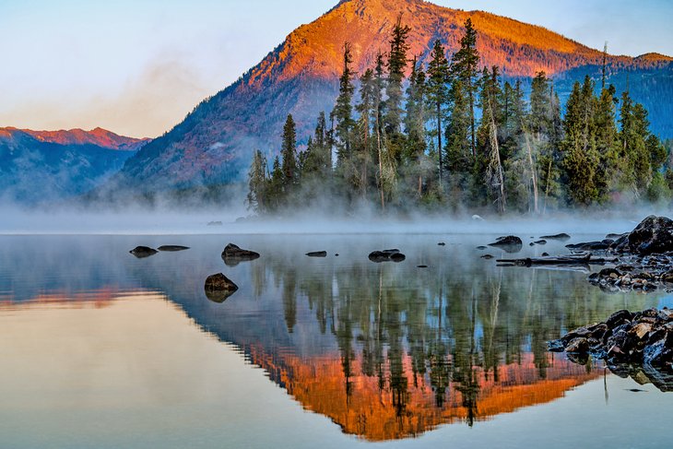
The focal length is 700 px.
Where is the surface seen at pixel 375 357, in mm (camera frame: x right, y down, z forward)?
(642, 2175, 11469)

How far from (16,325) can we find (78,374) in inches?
218

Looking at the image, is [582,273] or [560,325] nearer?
[560,325]

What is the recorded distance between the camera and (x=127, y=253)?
4356 centimetres

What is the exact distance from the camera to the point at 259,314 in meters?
16.6

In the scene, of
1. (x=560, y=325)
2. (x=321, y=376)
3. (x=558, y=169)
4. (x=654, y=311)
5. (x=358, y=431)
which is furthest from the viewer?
(x=558, y=169)

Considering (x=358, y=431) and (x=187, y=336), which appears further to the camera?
(x=187, y=336)

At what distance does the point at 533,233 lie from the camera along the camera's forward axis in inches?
2785

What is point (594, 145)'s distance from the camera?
78250 millimetres

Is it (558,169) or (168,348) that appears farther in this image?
(558,169)

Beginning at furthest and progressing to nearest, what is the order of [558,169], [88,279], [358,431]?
1. [558,169]
2. [88,279]
3. [358,431]

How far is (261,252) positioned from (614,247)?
2109 centimetres

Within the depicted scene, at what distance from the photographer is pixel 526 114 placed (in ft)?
257

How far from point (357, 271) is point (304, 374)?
18.0m

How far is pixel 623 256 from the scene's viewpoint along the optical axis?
3469cm

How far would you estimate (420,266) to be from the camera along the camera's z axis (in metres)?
30.2

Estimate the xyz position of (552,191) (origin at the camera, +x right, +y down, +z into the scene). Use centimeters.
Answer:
(2388, -367, 7731)

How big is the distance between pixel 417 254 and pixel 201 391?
102 ft

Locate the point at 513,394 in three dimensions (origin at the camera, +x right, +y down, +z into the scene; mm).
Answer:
(2317, 2227, 9188)

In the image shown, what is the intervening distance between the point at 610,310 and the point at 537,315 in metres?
1.83

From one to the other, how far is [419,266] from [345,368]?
65.3ft

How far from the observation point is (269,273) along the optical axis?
2823 cm

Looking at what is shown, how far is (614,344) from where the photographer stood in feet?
37.9
